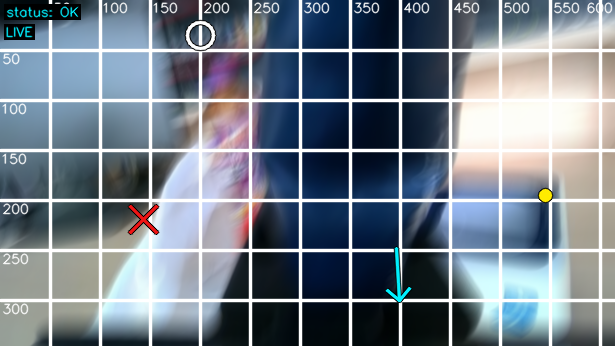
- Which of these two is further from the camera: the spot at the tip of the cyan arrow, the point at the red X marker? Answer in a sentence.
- Ranking the spot at the tip of the cyan arrow and the point at the red X marker by depth, the farther comes out as the point at the red X marker.
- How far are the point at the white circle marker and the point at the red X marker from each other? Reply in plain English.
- Straight-line distance, the point at the white circle marker to the point at the red X marker: 1987 mm.
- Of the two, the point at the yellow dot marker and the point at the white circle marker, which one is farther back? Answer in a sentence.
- Of the point at the yellow dot marker and the point at the white circle marker, the camera is farther from the point at the white circle marker.
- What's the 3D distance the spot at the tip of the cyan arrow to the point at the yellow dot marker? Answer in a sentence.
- The Euclidean distance from the spot at the tip of the cyan arrow to the point at the yellow dot marker measures 243 mm.
